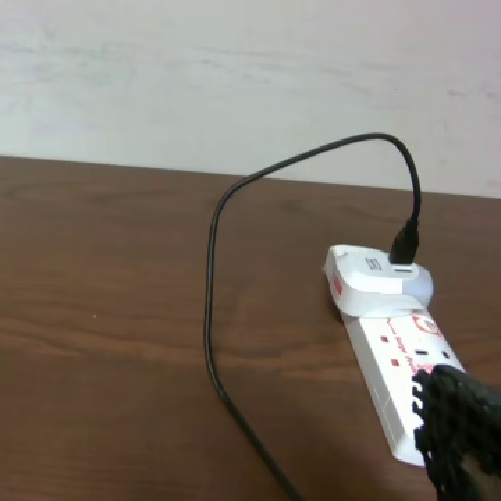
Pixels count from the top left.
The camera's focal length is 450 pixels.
Taken left-right from the claw, the black plug is located 0.163 m right.
Looking through the camera, the white adapter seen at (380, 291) is about 0.323 m away.
To bring the tool in line with the white adapter, nudge it right.
Projected onto the approach axis, the distance from the fingertips to the black plug comes to 0.238 m.
